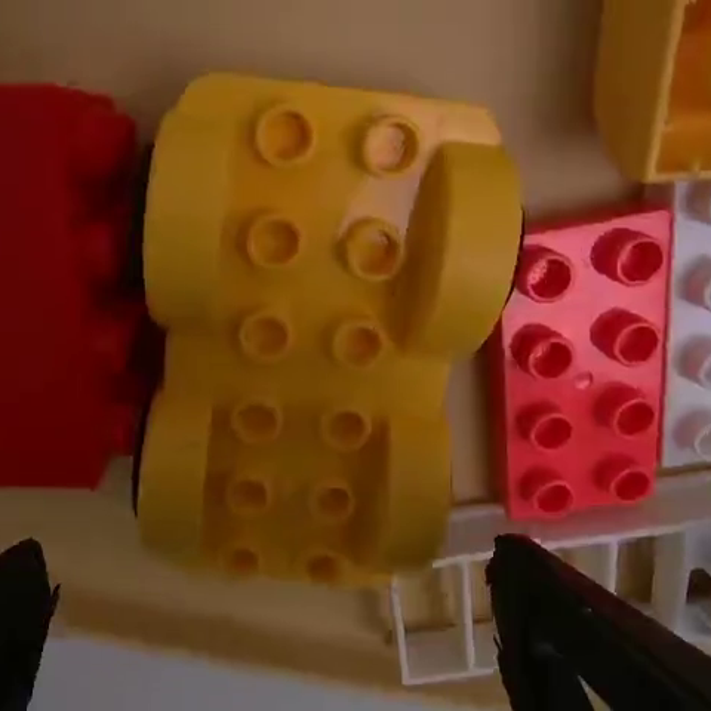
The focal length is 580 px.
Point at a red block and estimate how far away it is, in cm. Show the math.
Pixel: (21, 283)
Edge pixels: (30, 85), (30, 486)
Size in pixels = 486 − 85 = 401 px
Physical size ≈ 6.4 cm
Distance = focal length × physical size ÷ size in pixels = 580 × 6.4 ÷ 401 = 9.3 cm
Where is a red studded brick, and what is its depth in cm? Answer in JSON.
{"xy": [590, 363], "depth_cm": 11.4}
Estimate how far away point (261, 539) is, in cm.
11.2
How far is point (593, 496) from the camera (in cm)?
12.3
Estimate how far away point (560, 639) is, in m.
0.07
